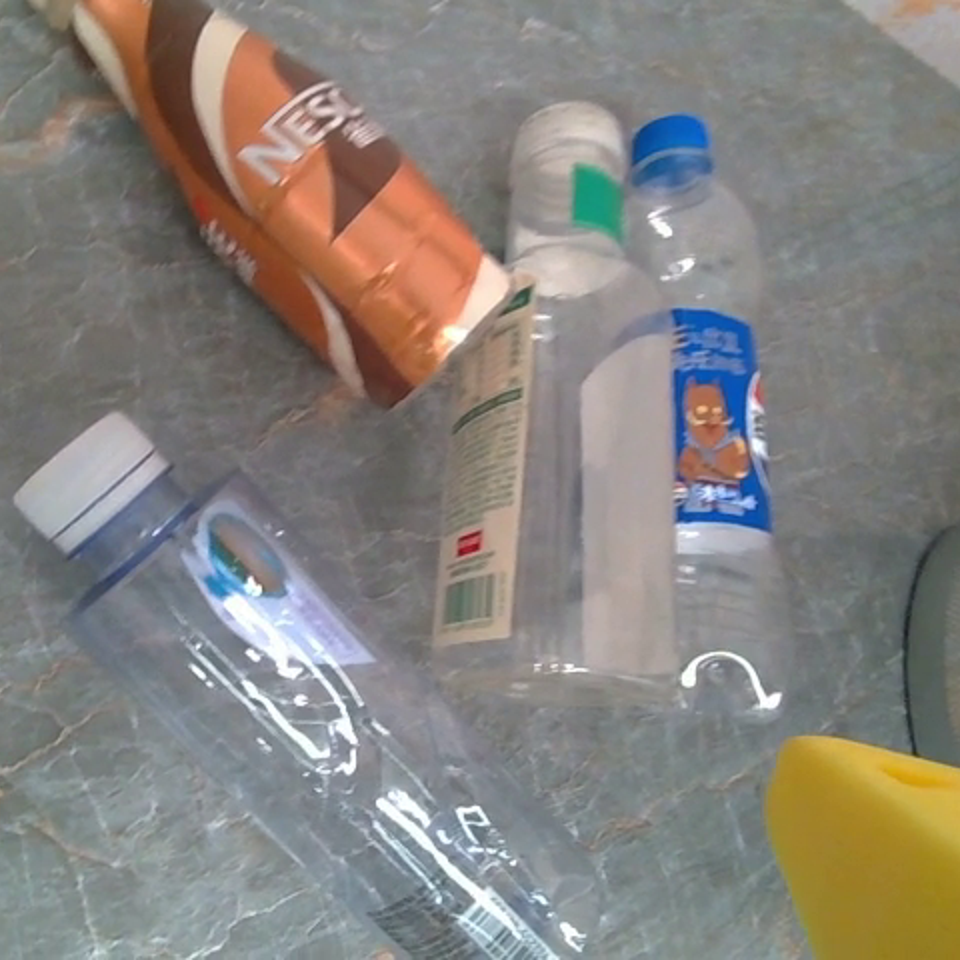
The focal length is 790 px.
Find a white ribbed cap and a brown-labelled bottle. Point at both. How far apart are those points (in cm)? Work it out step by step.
White ribbed cap: at (111, 461), depth ≈ 17.2 cm
Brown-labelled bottle: at (303, 195), depth ≈ 19.8 cm
Gap across the image ≈ 7.9 cm
Depth gap = 19.8 - 17.2 = 2.6 cm
Distance = √(gap across the image² + depth gap²) = √(7.9² + 2.6²) = 8.3 cm
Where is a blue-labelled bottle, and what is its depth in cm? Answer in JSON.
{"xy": [299, 709], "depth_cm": 17.6}
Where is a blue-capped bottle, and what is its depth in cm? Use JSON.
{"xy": [693, 239], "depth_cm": 29.2}
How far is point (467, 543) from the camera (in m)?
0.229
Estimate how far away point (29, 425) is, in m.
0.205
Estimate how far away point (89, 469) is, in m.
0.170
